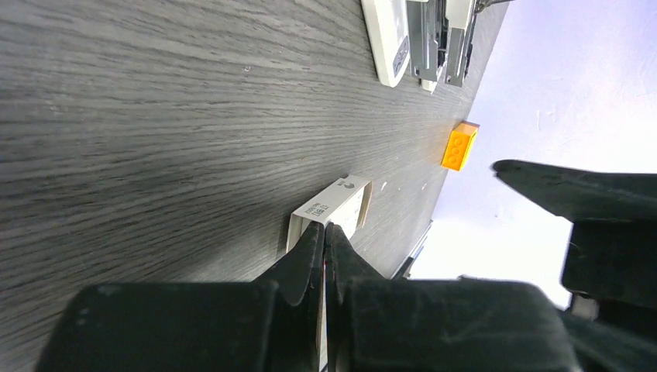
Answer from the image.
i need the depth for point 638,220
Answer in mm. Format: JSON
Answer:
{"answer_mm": 159}
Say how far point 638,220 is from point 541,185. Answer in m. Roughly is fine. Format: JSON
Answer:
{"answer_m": 0.05}
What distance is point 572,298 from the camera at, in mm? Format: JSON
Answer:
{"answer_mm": 187}
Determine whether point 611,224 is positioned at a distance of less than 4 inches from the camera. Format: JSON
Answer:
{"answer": false}
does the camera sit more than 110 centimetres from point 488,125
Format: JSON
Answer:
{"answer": false}
